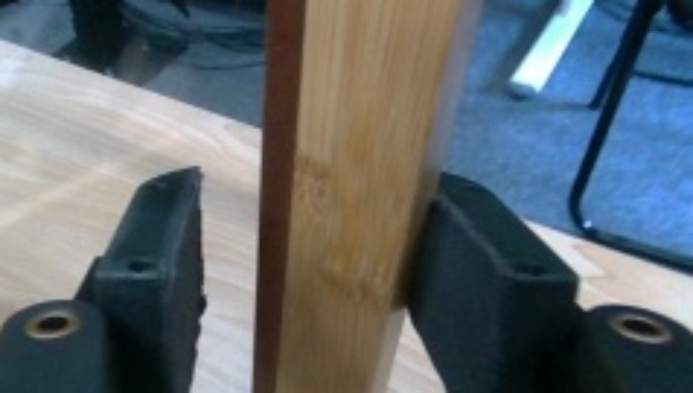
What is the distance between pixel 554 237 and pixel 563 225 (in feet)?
2.909

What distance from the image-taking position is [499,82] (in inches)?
60.25

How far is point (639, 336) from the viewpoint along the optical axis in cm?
7.3

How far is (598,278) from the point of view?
36.0cm

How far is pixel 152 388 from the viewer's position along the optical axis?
0.072m

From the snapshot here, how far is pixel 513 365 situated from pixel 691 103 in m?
1.575

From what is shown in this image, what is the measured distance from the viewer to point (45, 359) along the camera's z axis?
0.058 meters

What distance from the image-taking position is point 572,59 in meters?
1.603

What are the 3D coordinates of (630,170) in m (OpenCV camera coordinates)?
(0.538, -0.051, 1.322)

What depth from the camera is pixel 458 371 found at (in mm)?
87

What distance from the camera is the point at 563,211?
1.252 m

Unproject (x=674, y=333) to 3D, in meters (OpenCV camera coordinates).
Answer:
(0.034, 0.014, 0.073)

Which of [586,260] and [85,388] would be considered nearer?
[85,388]

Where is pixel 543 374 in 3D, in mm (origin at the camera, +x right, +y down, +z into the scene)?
(23, 21, 79)

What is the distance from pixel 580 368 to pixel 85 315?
0.054 m

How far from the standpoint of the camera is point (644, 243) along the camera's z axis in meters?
1.195

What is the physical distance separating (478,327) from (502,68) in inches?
61.58

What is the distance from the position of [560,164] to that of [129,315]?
1.348 metres

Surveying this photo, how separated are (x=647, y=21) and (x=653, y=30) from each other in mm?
721
